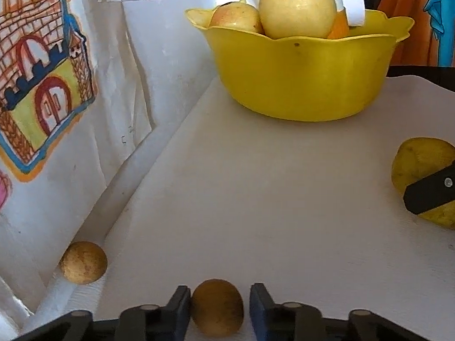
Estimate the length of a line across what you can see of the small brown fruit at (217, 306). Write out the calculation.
Real span ≈ 2.8 cm
Edges: (217, 279), (217, 338)
Apparent span = 338 − 279 = 59 px
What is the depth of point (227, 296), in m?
0.139
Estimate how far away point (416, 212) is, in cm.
16.6
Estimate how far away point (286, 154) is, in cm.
24.7
